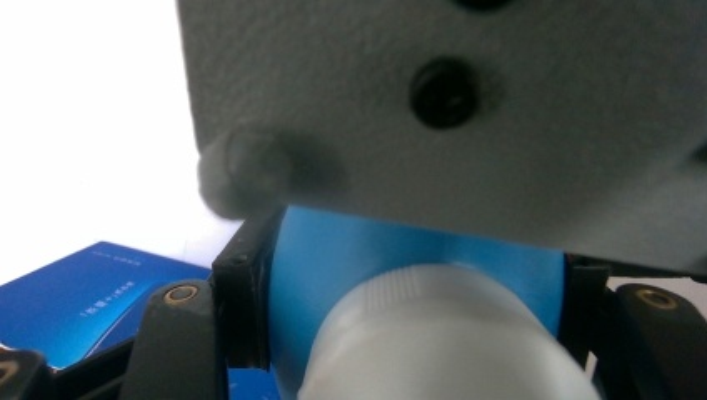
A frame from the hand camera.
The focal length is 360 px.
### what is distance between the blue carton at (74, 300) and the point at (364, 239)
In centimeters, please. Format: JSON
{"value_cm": 31.3}

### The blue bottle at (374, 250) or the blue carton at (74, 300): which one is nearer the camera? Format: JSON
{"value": "blue bottle"}

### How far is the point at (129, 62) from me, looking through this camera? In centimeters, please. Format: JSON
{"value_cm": 32.9}

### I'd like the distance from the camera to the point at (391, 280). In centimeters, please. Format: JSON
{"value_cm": 6.1}

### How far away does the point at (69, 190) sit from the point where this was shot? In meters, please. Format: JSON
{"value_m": 0.362}

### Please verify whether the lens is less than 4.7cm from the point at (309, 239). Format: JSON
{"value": false}

